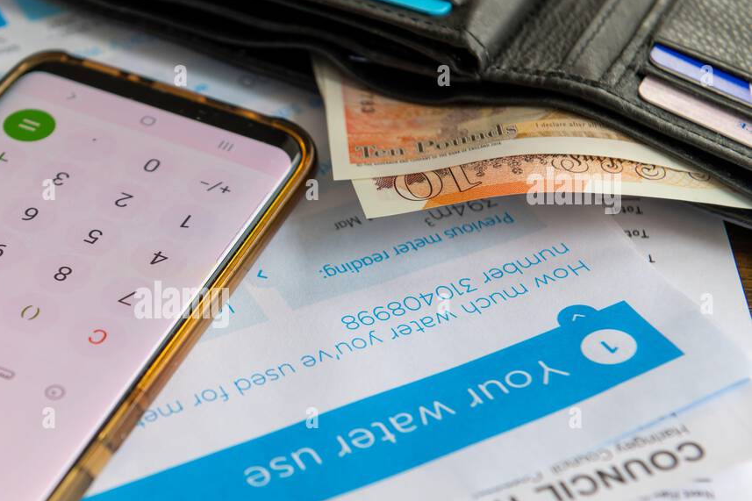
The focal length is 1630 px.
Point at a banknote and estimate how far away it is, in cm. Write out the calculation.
Position in the image: (454, 132)
Edges: (328, 125), (680, 162)
Apparent span = sqrt((680 - 328)**2 + (162 - 125)**2) = 354 px
Physical span ~ 8.6 cm
Distance = focal length * physical span / apparent span = 1630 * 8.6 / 354 = 39.6 cm
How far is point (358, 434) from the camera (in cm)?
35.3
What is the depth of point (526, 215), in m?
0.399
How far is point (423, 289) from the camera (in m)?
0.383
